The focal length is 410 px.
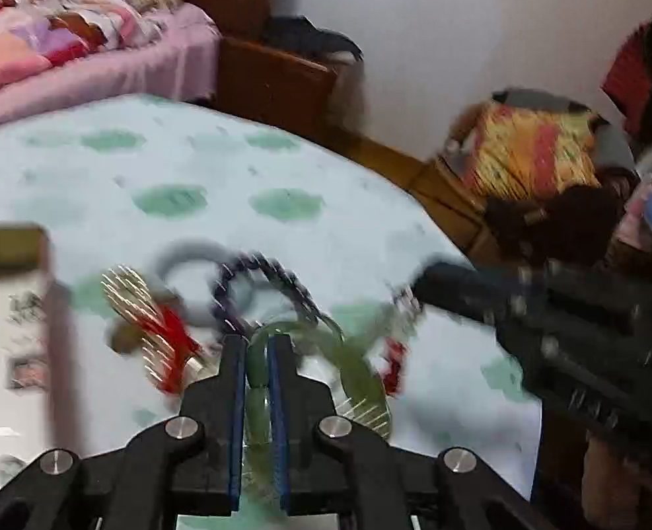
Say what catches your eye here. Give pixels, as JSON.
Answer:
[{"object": "green bangle", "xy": [318, 349]}]

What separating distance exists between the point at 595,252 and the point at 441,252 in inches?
27.99

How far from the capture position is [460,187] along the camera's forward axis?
1.06 meters

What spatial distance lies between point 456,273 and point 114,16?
1.39 meters

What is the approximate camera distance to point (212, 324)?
25.1 centimetres

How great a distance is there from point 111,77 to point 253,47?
67.6 cm

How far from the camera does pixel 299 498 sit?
2.75 inches

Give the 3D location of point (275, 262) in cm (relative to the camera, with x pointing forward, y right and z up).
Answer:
(28.9, -3.6, 0.2)

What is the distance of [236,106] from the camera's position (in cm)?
160.8

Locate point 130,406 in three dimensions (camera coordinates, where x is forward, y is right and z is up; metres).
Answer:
(0.192, -0.102, -0.078)

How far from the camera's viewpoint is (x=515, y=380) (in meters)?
0.28

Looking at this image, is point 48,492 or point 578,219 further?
point 578,219

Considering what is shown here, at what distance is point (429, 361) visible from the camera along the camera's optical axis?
27.8 centimetres

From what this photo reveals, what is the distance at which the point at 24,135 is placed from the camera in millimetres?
325

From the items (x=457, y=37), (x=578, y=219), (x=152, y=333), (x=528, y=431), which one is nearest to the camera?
(x=152, y=333)

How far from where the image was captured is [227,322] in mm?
238

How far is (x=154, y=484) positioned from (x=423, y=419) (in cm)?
20.9

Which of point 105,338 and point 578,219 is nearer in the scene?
point 105,338
